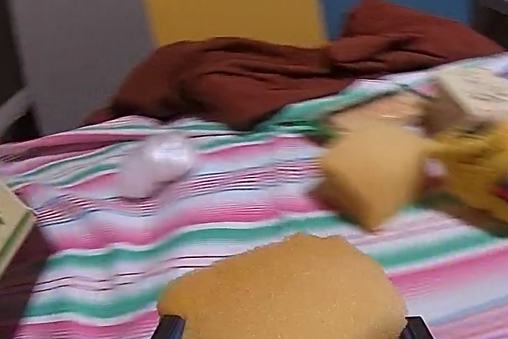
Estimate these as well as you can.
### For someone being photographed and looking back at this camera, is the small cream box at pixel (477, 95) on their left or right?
left

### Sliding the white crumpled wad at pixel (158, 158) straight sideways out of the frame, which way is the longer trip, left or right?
right

